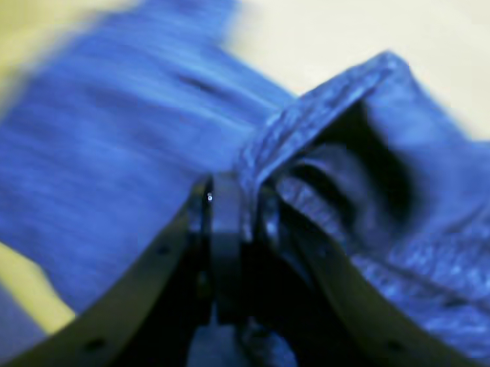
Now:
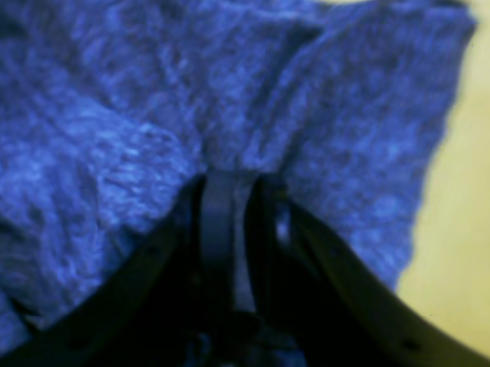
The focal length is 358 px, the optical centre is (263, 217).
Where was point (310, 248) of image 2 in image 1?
on the gripper
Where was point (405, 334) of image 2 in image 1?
on the gripper
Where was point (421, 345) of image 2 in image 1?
on the gripper
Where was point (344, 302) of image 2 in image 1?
on the gripper
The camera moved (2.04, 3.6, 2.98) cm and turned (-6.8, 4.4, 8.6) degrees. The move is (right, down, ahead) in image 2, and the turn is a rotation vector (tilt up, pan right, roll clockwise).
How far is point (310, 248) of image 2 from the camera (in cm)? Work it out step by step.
Match in image 1: it moves with the camera, so can't triangulate
Depth by eye ≈ 8.6 cm
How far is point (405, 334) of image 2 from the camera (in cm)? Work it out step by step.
Match in image 1: it moves with the camera, so can't triangulate
Depth by eye ≈ 6.1 cm
